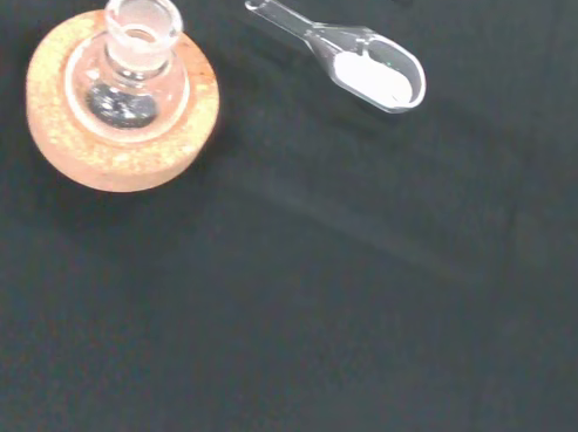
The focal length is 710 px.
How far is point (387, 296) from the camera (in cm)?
36.9
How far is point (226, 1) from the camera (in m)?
0.384
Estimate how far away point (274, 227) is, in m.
0.355
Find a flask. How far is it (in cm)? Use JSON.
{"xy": [126, 102], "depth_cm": 30.7}
